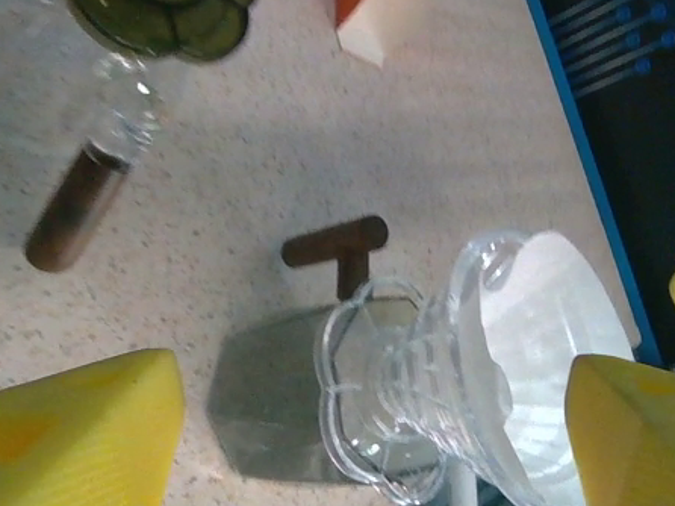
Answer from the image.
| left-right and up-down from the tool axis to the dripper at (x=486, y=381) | right: 3.6 cm, then down: 7.3 cm |
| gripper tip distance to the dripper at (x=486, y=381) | 10.7 cm |
